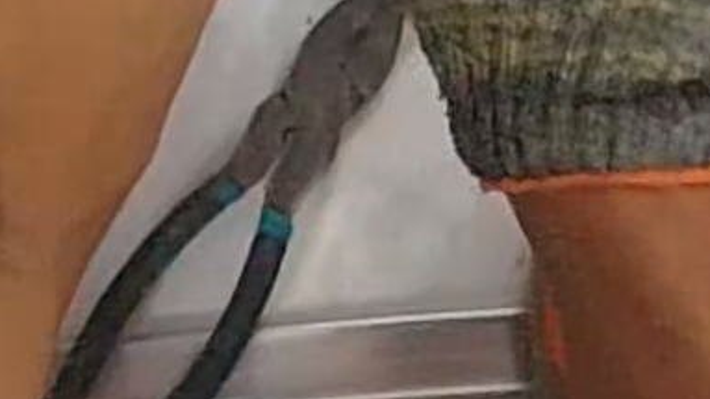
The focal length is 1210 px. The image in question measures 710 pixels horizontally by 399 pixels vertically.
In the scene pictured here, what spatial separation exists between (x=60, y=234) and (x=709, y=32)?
0.15m

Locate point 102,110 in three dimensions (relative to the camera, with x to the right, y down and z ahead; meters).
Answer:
(-0.058, -0.020, 0.274)

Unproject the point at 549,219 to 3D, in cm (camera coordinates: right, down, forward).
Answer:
(4.6, 0.5, 29.7)

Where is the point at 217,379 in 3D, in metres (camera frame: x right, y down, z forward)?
(-0.053, 0.070, 0.465)

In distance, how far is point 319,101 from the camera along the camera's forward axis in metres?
0.47

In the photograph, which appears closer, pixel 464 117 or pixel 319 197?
pixel 464 117

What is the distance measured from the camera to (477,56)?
0.922 ft

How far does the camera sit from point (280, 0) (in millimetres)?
477

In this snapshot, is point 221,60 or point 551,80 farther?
point 221,60

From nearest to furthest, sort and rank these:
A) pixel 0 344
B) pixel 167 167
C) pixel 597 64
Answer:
1. pixel 0 344
2. pixel 597 64
3. pixel 167 167

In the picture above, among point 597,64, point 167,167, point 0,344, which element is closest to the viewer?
point 0,344

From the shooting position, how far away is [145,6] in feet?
0.93

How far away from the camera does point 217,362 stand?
1.522ft

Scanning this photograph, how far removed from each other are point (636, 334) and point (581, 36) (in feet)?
0.23

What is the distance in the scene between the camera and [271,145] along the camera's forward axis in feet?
1.54

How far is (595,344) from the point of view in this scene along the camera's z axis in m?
0.30

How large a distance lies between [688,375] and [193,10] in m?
0.15

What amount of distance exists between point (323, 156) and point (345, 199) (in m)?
0.02

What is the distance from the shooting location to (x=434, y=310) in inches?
19.35

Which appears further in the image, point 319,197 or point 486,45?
point 319,197

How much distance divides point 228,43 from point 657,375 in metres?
0.24

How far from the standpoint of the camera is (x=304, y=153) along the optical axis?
1.535 ft

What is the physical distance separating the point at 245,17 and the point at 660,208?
22.8 centimetres
